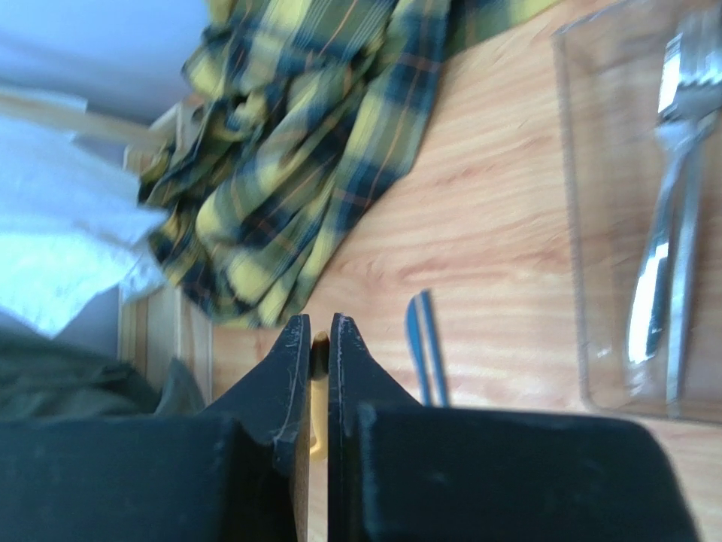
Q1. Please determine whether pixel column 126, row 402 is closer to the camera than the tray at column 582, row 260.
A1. no

